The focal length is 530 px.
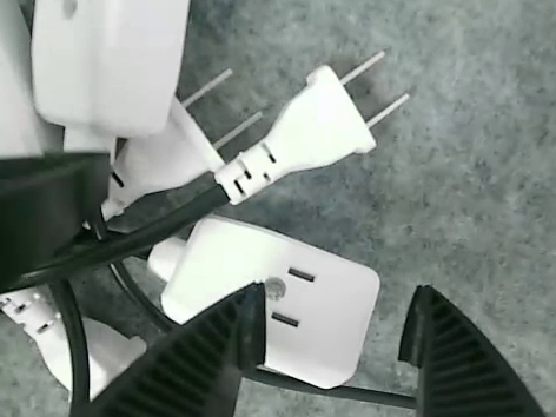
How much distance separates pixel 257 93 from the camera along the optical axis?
0.143m

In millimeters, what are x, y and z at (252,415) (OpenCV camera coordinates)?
(-8, 64, 164)

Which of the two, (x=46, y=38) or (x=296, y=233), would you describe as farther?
(x=296, y=233)

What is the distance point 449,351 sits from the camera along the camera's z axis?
10.1 centimetres

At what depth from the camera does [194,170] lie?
0.439 feet

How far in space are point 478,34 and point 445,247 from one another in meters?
0.060

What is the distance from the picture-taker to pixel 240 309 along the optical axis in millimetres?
112

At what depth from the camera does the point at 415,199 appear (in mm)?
150

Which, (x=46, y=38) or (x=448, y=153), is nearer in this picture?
(x=46, y=38)

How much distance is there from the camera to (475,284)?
155 mm

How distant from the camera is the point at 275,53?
0.141 m

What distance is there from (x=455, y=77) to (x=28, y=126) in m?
0.107

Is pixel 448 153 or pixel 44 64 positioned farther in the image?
pixel 448 153

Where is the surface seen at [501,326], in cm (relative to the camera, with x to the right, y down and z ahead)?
(6.8, 3.6, 15.8)

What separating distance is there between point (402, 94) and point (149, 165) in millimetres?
69

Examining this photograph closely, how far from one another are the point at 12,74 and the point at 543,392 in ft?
0.567

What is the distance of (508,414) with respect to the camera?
8.5 centimetres
